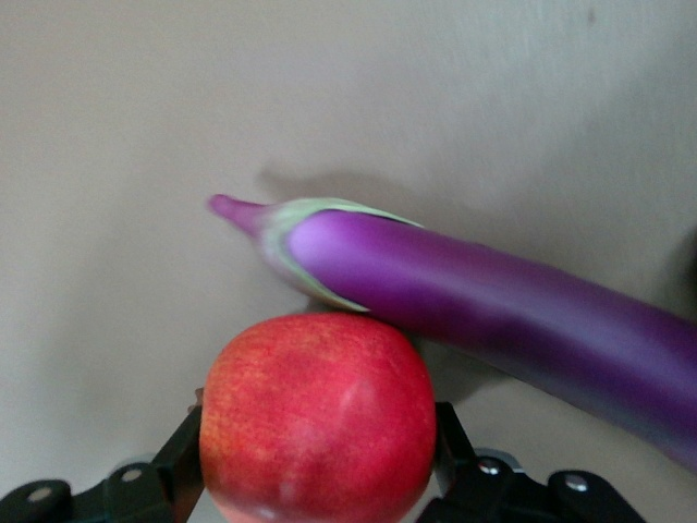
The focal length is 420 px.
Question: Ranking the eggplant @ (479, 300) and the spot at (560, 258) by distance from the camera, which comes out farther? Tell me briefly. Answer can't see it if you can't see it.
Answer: Probably the spot at (560, 258).

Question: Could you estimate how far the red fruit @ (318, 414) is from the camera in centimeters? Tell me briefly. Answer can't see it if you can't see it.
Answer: About 10.9 centimetres.

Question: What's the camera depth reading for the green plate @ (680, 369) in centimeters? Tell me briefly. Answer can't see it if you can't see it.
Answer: can't see it

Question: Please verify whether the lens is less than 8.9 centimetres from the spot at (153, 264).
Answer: nope

